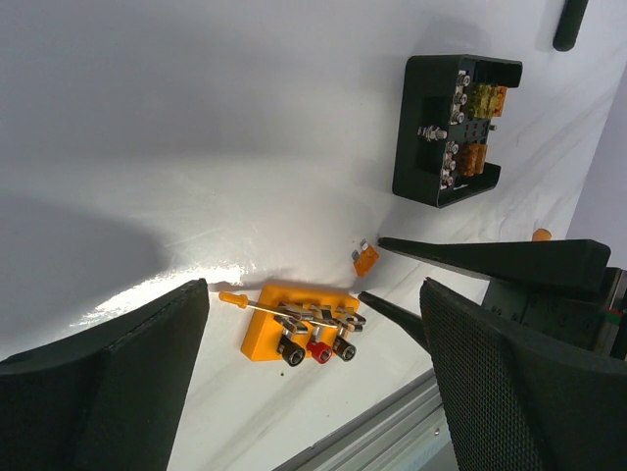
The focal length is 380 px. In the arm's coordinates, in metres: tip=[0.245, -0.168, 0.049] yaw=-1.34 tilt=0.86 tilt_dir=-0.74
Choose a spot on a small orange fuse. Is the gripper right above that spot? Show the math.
Small orange fuse: at (364, 259)
Going straight down, the gripper lands at: (236, 247)
Error right in the picture ≈ 0.092 m
Error up in the picture ≈ -0.039 m
Picture right, in the arm's axes = (cos(yaw), sin(yaw)) = (cos(-1.34), sin(-1.34)) = (0.229, -0.973)
Picture up, in the arm's axes = (-sin(yaw), cos(yaw)) = (0.973, 0.229)
Move = error right × picture right + error up × picture up = 0.092 × (0.229, -0.973) + (-0.039) × (0.973, 0.229) = (-0.017, -0.098) m
Goal = tip + move = (0.245, -0.168) + (-0.017, -0.098) = (0.228, -0.266) m
Distance to move = √((-0.017)² + (-0.098)²) = 0.099 m
Lined up (within 0.02 m)? 0.099 ≥ 0.02, so no
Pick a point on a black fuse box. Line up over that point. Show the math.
Black fuse box: at (454, 93)
Going straight down, the gripper lands at: (236, 247)
Error right in the picture ≈ 0.126 m
Error up in the picture ≈ 0.062 m
Picture right, in the arm's axes = (cos(yaw), sin(yaw)) = (cos(-1.34), sin(-1.34)) = (0.229, -0.973)
Picture up, in the arm's axes = (-sin(yaw), cos(yaw)) = (0.973, 0.229)
Move = error right × picture right + error up × picture up = 0.126 × (0.229, -0.973) + 0.062 × (0.973, 0.229) = (0.089, -0.108) m
Goal = tip + move = (0.245, -0.168) + (0.089, -0.108) = (0.334, -0.276) m
Distance to move = √(0.089² + (-0.108)²) = 0.140 m
Lined up to begin with (within 0.02 m)? 0.140 ≥ 0.02, so no
